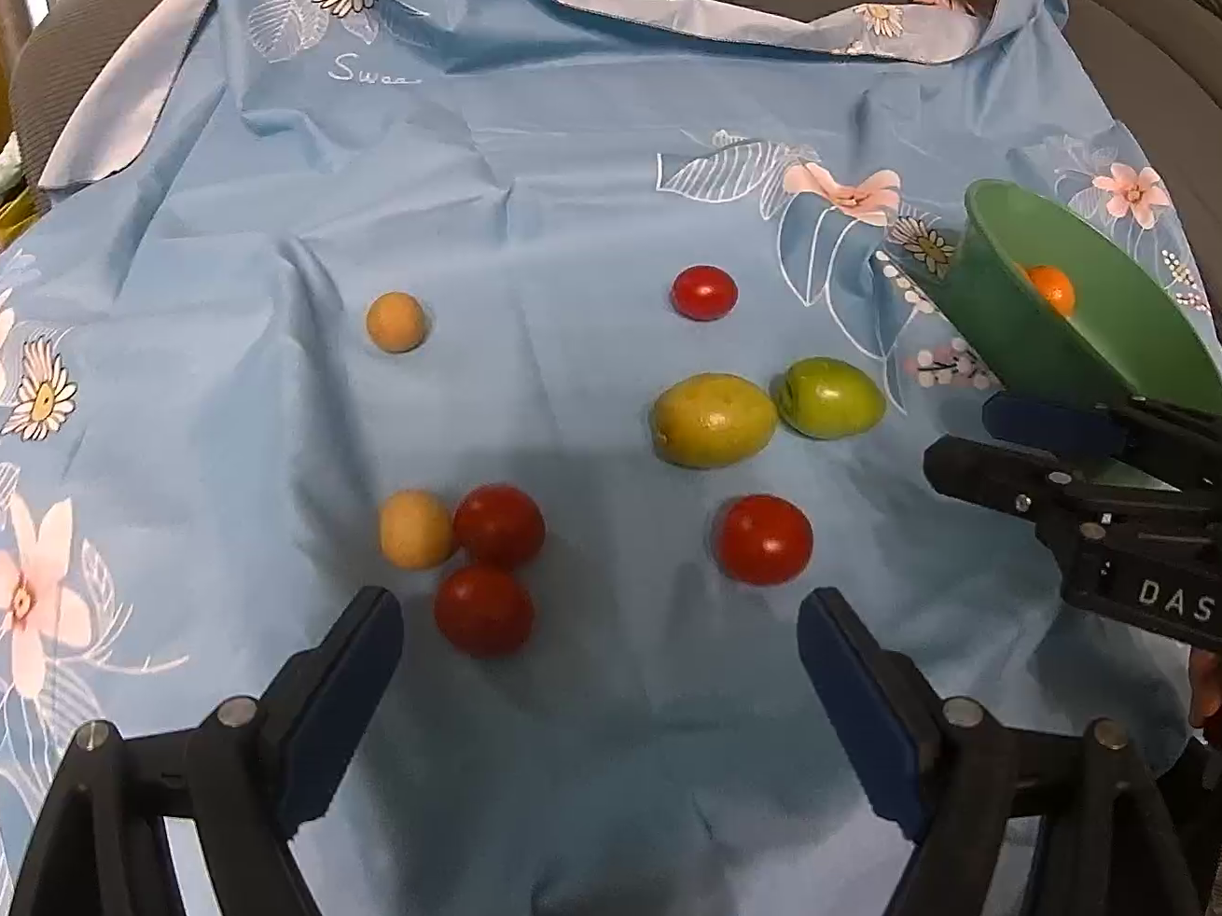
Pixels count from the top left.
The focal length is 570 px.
closest to lens, the blue flowered cloth at <511, 187> or the green fruit at <829, 396> = the green fruit
the yellow-green fruit at <714, 419> width estimate = 5 centimetres
the yellow-green fruit at <714, 419> depth (from camera) = 20 centimetres
distance camera to the green bowl at <1024, 336> = 19 centimetres
